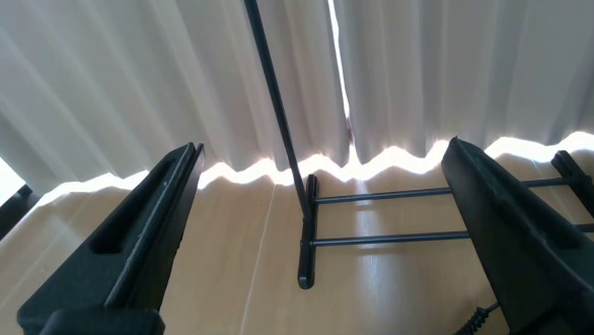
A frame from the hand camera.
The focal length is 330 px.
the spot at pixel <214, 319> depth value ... 0.872 metres
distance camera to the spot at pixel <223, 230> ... 1.098 metres
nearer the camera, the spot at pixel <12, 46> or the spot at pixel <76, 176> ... the spot at pixel <12, 46>
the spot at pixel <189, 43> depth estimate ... 0.957 metres
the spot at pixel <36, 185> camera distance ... 1.452 metres
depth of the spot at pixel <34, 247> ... 1.264 metres
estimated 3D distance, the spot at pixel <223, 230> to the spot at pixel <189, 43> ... 0.588 metres
